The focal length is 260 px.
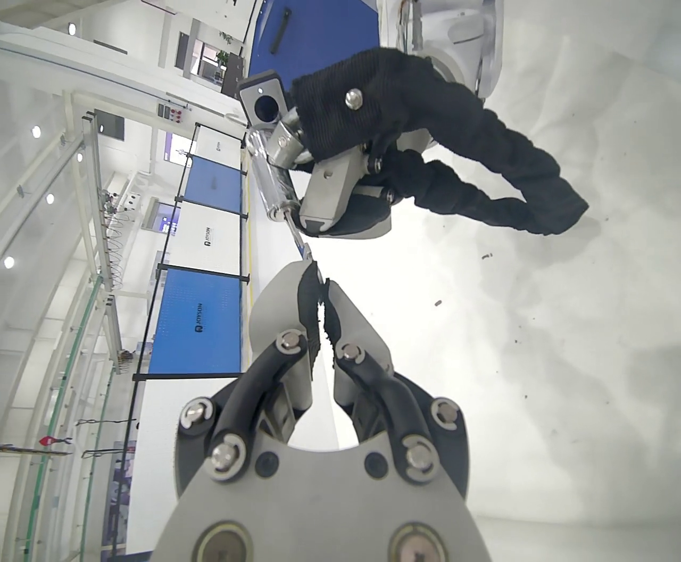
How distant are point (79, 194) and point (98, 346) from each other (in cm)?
288.5

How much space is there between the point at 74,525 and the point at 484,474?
5727 millimetres

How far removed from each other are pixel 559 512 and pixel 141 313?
6.48 meters

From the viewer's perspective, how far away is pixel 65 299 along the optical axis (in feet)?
15.27

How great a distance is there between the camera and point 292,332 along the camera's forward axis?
94mm

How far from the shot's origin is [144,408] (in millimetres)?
2247

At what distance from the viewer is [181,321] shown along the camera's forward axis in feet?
9.52

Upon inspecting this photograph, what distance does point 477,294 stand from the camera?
0.29 m

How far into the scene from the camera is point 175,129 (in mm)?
4548

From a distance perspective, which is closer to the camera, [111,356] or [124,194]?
[111,356]

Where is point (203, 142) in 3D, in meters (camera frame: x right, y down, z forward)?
(-2.320, -2.706, 4.711)

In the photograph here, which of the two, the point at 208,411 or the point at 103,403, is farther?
the point at 103,403

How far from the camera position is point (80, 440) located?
3.70 metres

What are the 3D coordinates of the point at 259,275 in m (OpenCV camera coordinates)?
(-0.856, -0.130, 3.288)

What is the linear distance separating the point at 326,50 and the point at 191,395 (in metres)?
2.87

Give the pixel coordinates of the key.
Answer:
(296, 242)

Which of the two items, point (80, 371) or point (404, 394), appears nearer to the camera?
point (404, 394)

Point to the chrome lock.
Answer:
(269, 180)

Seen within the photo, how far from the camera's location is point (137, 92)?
3871 millimetres
